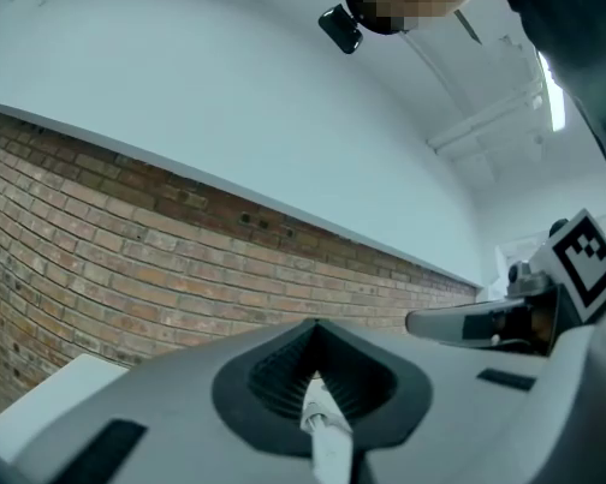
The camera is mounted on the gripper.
Query: Estimate the real-world distance between the point at (420,169) and the point at (420,210). Use inches. No need to be exact.
Result: 16
Query: From the point at (469,290), how far is the point at (284,217), in inches? No need to be exact.
Result: 103
Query: What is the depth value of the point at (469,290), in inches? No need to be exact.
Result: 71
Query: what's the real distance the point at (405,245) to the point at (409,268)
Use inches. No need to be exact.
Result: 12
Query: At what distance from the camera does the point at (284,217) appear, in inches? No need to be exact.
Result: 30
Query: The point at (409,268) or the point at (405,245), farther from camera?
Result: point at (409,268)
